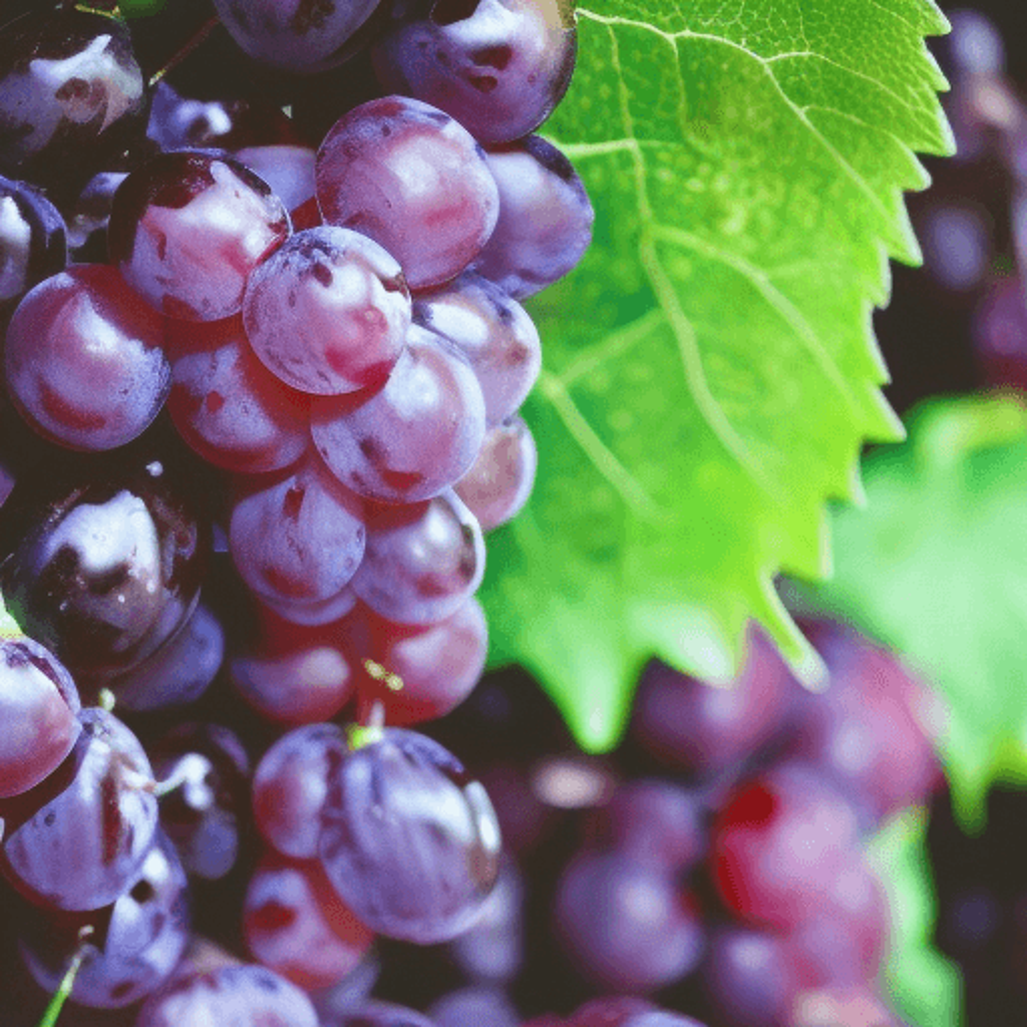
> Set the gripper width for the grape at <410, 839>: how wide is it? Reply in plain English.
1.7 cm, roughly.
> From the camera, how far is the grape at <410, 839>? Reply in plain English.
Roughly 17.5 cm from the viewpoint.
